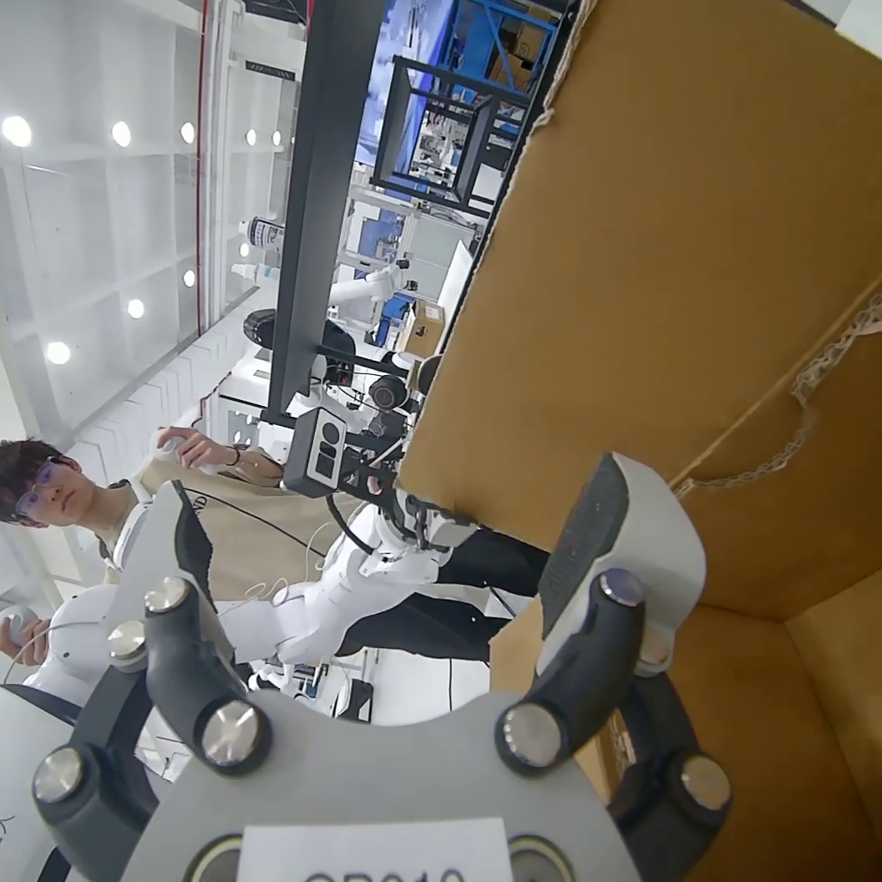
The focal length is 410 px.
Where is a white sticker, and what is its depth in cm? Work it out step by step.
Location: (441, 849)
Edges: (242, 849), (508, 849)
Span in pixels = 508 − 242 = 266 px
Real span ≈ 3.7 cm
Distance from the camera = focal length × real span / span in pixels = 410 × 3.7 / 266 = 5.7 cm
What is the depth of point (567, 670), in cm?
6.6
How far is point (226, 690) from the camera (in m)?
0.068
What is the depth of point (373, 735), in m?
0.062
